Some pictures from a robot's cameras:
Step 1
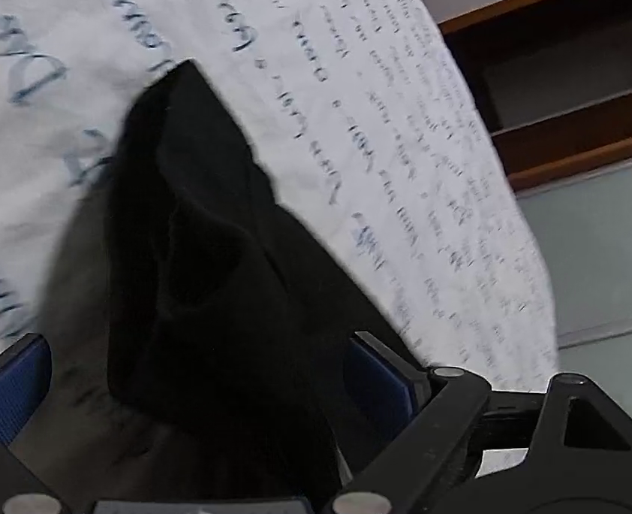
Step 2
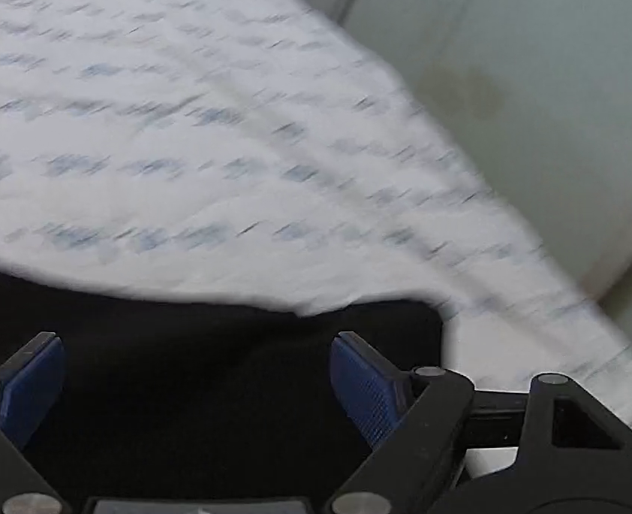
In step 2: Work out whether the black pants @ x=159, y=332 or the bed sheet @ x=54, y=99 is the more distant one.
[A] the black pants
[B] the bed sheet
[B] the bed sheet
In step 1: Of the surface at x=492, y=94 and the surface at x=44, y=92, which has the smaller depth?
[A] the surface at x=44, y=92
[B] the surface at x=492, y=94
[A] the surface at x=44, y=92
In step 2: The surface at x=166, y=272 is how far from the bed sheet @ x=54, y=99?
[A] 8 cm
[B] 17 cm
[B] 17 cm
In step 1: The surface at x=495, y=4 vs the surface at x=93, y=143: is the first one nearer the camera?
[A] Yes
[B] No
[B] No
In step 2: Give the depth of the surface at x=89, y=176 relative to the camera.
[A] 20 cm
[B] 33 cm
[B] 33 cm
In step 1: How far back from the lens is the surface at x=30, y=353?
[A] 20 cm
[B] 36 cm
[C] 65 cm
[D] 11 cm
[D] 11 cm
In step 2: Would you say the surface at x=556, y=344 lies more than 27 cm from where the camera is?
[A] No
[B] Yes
[B] Yes
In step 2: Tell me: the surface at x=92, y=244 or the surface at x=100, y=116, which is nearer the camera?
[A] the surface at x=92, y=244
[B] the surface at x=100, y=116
[A] the surface at x=92, y=244
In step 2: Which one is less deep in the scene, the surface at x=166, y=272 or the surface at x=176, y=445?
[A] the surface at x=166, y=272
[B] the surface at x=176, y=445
[B] the surface at x=176, y=445
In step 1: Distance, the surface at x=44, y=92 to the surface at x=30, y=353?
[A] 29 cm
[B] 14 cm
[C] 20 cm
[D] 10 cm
[D] 10 cm
